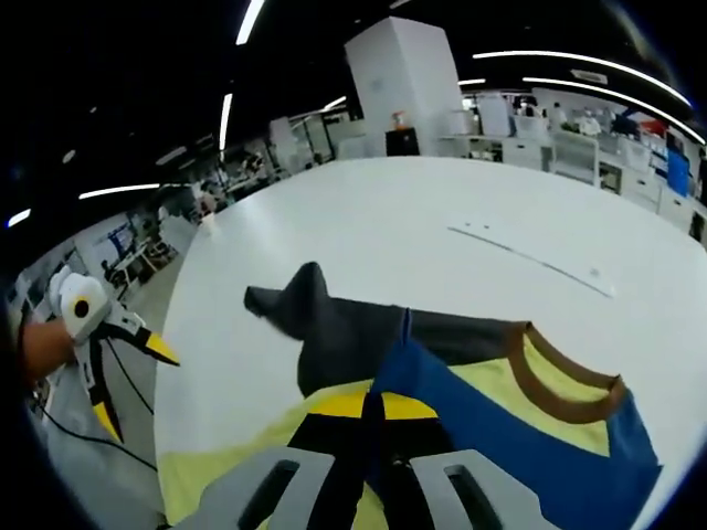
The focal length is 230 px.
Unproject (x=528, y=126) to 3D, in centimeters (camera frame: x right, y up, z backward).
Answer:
(143.0, 136.4, -134.0)

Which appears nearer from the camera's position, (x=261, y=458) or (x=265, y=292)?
(x=261, y=458)

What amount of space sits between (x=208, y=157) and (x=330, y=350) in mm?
5694

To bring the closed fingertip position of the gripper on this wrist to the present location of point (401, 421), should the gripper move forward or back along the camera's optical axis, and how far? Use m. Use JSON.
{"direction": "back", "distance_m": 0.048}

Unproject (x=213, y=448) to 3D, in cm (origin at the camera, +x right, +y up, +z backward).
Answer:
(-14.6, -16.2, -14.8)

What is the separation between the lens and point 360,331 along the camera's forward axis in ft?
0.767

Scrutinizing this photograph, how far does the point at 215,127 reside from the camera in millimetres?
3551

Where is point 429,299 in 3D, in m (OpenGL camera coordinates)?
(0.072, -0.020, -0.257)

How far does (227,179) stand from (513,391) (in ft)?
18.246

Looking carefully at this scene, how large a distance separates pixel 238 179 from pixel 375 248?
522.0cm

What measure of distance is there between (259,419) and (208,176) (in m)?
5.588

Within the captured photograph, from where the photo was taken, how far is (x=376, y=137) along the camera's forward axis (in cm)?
284.5

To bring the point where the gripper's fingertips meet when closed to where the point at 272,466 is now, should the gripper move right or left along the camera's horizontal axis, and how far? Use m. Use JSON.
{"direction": "left", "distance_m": 0.038}

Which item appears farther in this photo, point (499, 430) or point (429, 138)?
point (429, 138)

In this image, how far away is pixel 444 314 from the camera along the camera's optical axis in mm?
232

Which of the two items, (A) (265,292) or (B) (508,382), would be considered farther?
(A) (265,292)

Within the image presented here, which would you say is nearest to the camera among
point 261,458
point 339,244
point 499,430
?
point 261,458

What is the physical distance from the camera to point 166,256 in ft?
10.757

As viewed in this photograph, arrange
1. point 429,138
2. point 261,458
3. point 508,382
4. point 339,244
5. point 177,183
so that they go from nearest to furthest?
point 261,458 < point 508,382 < point 339,244 < point 429,138 < point 177,183

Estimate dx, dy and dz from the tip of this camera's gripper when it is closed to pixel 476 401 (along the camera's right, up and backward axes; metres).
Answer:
(0.070, -0.032, -0.014)

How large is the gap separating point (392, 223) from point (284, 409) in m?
0.362

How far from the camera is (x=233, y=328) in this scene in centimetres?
29.3

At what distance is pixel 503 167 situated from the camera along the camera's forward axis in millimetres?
644

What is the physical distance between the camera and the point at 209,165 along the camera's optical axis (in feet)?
12.648

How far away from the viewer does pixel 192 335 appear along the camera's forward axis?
0.997ft

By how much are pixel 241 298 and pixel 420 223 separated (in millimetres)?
339

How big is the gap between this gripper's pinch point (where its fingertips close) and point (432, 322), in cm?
11.3
